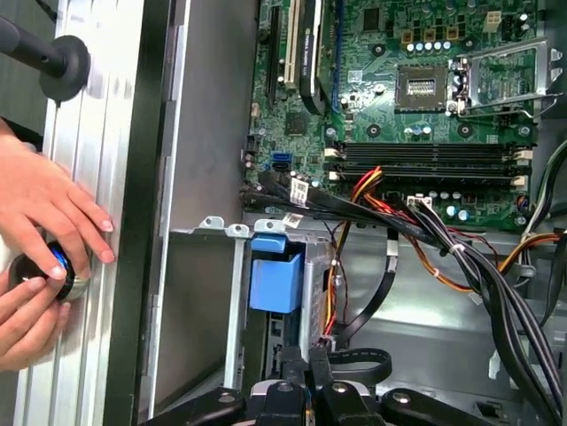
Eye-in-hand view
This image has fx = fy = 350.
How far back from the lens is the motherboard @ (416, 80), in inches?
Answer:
About 12.0 inches from the camera.
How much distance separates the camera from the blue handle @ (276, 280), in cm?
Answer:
Maybe 18.5 centimetres.
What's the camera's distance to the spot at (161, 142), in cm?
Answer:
About 19.5 centimetres from the camera.
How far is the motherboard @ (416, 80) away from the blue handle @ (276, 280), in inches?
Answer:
Roughly 9.0 inches in a straight line.
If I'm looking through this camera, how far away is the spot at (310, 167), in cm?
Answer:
That's 32.8 centimetres.
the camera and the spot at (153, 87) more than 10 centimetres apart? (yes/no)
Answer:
yes
